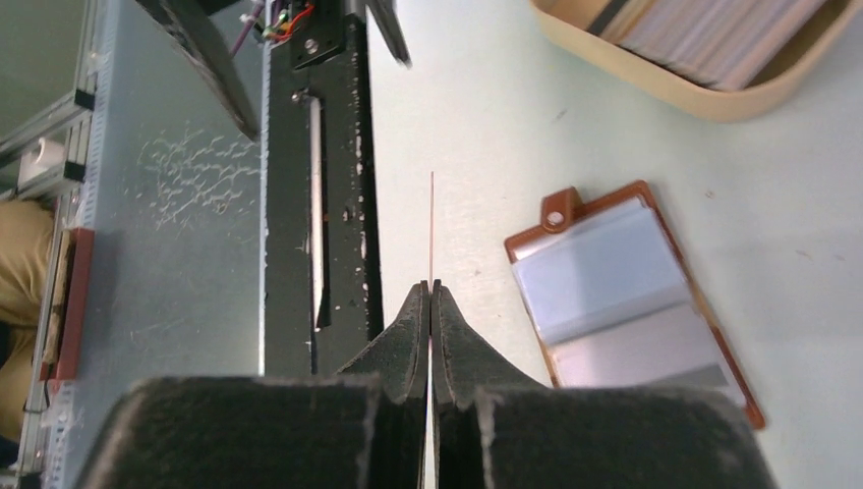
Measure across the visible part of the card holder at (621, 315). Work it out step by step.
Actual size ≈ 10.3 cm
Edge pixels: (547, 365), (698, 290)
Size in the image = √((698 − 547)² + (365 − 290)²) = 169 px
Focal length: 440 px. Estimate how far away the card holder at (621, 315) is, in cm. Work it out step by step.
Distance = focal length × actual size / size in the image = 440 × 10.3 / 169 = 26.8 cm
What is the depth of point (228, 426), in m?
0.031
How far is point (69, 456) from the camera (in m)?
0.526
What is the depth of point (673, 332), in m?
0.259
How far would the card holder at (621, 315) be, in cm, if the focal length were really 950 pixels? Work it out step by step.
Distance = focal length × actual size / size in the image = 950 × 10.3 / 169 = 57.9 cm
